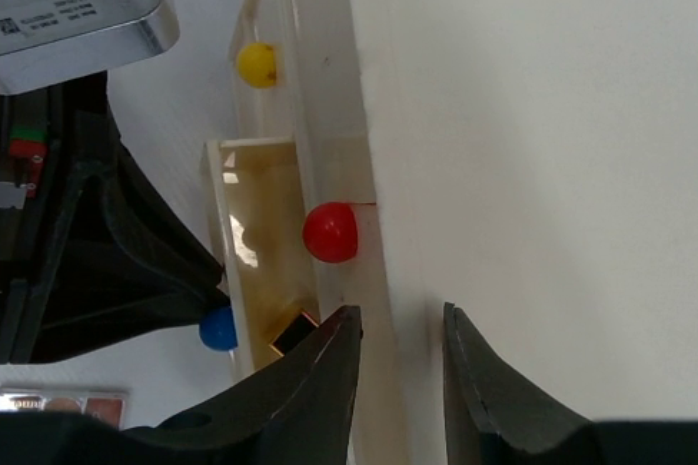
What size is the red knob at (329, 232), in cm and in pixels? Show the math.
True span: about 1.8 cm
Edge pixels: (329, 202), (329, 262)
Span in pixels = 262 - 202 = 60 px
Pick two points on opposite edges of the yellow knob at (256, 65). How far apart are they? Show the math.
True span: about 1.8 cm
Edge pixels: (256, 43), (256, 87)
Span in pixels = 87 - 43 = 44 px
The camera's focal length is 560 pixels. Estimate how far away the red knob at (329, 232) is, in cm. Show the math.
Depth = focal length * true span / span in pixels = 560 * 1.8 / 60 = 16.8 cm
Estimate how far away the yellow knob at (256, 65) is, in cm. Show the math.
Depth = focal length * true span / span in pixels = 560 * 1.8 / 44 = 22.9 cm
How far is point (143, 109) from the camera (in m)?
0.33
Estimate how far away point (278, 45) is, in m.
0.22
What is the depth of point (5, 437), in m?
0.03
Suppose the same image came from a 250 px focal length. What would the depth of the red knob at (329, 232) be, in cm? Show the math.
Depth = focal length * true span / span in pixels = 250 * 1.8 / 60 = 7.5 cm
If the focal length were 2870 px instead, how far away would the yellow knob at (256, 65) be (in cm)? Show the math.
Depth = focal length * true span / span in pixels = 2870 * 1.8 / 44 = 117.4 cm
